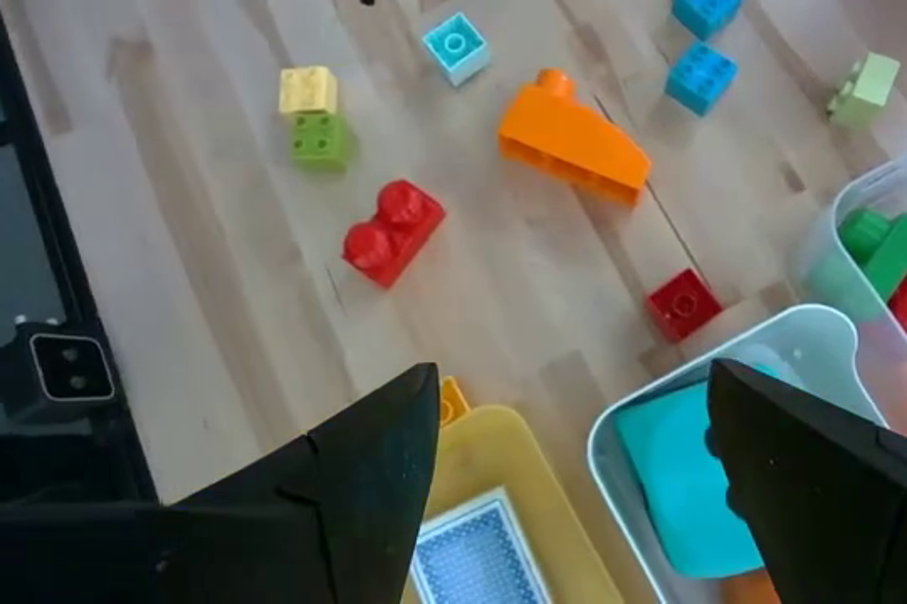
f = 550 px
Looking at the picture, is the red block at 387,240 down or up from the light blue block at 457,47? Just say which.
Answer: down
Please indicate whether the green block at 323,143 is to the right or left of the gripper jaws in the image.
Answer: left
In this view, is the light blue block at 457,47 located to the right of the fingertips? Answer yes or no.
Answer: no
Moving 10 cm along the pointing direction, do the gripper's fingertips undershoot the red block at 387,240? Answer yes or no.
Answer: yes
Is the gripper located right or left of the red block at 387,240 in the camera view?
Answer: right
